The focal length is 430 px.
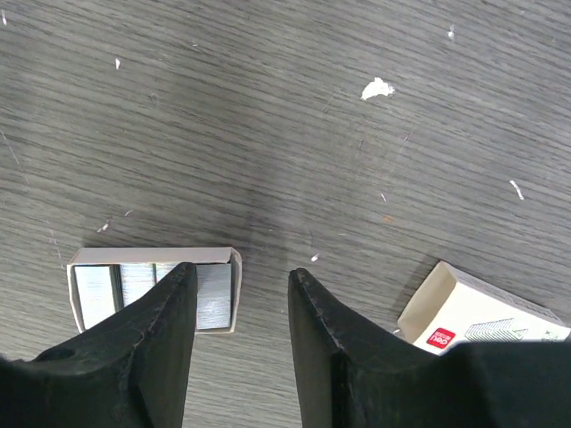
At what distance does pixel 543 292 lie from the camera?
7.11 inches

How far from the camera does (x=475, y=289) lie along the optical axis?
6.20 inches

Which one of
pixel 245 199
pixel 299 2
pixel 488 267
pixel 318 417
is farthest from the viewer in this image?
pixel 488 267

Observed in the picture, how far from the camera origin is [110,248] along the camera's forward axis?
15.2 centimetres

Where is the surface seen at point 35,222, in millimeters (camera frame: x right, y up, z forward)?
(-89, -3, 146)

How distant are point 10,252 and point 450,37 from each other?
16.7cm

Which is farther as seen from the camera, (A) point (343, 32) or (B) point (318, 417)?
(A) point (343, 32)

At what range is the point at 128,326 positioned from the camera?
0.289ft

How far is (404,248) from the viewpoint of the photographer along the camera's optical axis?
16.6cm

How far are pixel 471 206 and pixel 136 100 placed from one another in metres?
0.123

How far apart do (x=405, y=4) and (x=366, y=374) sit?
11.9cm

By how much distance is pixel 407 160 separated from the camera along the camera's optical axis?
0.504 ft

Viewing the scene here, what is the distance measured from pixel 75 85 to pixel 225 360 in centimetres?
11.8

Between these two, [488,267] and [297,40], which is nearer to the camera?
[297,40]

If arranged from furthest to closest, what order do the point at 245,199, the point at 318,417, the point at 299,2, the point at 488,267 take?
the point at 488,267, the point at 245,199, the point at 299,2, the point at 318,417

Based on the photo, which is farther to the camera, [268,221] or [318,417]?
[268,221]

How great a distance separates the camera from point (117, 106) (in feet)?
0.445

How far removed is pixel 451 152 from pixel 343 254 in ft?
0.170

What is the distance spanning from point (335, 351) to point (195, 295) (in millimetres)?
74

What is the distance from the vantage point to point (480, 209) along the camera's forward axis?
16.4 cm

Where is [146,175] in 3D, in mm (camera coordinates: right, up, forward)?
(-48, 13, 145)

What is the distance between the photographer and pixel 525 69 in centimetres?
14.7

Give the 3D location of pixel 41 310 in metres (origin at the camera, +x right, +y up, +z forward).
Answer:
(-0.094, -0.037, 0.159)
